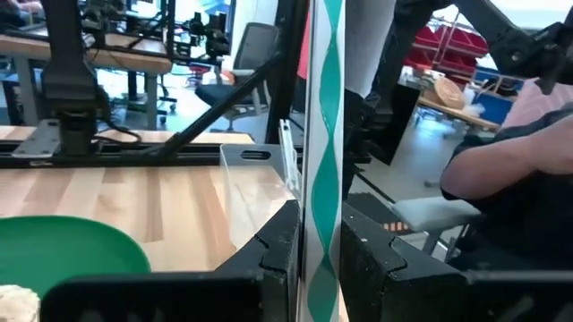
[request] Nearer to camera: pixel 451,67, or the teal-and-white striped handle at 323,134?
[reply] the teal-and-white striped handle at 323,134
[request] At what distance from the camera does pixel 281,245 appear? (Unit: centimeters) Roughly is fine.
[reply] approximately 7 centimeters
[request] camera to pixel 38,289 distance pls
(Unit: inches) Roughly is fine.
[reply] approximately 11 inches
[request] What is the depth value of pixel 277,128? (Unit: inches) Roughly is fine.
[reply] approximately 24 inches
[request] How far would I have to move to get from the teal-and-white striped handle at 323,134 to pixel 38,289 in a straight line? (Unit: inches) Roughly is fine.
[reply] approximately 13 inches
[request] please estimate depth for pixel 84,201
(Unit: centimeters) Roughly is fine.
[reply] approximately 42 centimeters
